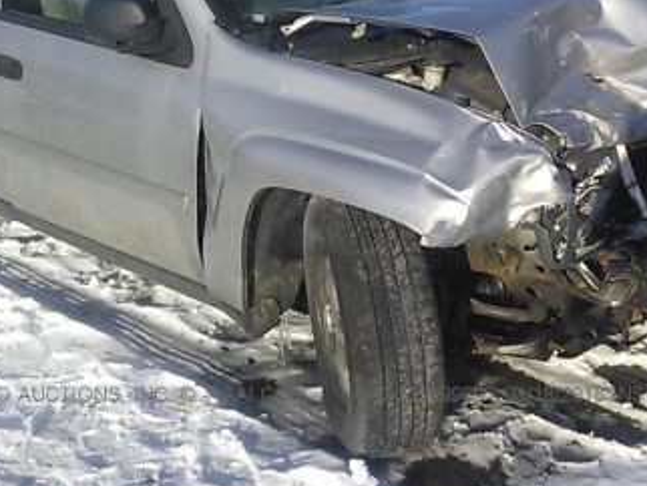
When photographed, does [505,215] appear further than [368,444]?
No

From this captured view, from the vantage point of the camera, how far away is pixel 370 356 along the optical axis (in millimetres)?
3380

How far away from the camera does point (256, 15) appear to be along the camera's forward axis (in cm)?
373

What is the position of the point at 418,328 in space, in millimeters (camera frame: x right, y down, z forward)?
(283, 251, 3326)

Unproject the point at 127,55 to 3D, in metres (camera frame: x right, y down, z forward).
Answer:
(-0.69, -0.66, 3.89)

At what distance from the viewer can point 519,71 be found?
3100 millimetres

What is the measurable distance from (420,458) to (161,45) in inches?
63.4

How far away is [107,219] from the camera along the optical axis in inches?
166

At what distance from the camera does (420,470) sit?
11.7 ft

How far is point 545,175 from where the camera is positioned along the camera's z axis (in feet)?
9.66

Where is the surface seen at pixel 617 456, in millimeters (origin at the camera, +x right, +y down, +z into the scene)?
(935, 677, 3593)

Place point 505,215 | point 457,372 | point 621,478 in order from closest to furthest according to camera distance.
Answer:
point 505,215, point 621,478, point 457,372

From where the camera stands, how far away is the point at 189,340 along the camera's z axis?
452 cm

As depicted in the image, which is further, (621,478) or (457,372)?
(457,372)

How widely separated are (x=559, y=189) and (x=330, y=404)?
1.15 meters

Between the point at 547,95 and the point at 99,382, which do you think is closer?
the point at 547,95

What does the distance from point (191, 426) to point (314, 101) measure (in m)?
1.25

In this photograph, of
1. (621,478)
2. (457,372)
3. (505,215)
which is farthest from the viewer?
(457,372)

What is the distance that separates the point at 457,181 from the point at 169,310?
7.11ft

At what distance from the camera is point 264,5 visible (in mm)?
3782

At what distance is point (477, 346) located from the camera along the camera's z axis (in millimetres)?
3686

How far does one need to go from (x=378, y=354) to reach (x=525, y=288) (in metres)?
0.51

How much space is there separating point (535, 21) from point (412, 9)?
396 mm
